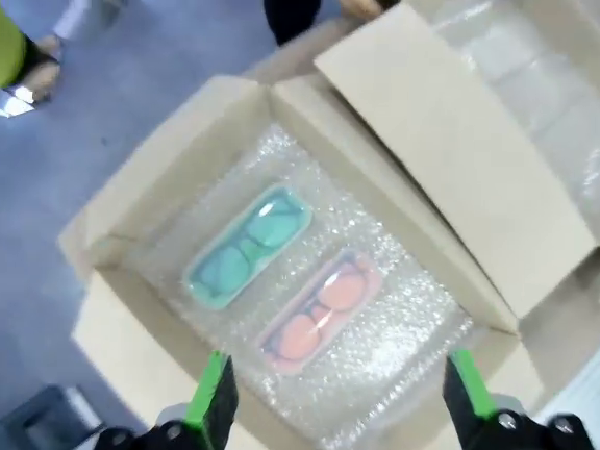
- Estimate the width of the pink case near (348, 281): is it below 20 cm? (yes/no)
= Yes
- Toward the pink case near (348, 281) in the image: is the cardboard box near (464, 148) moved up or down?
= down
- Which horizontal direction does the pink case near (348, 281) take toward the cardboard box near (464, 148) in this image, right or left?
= right
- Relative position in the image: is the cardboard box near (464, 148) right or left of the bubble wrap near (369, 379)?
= right
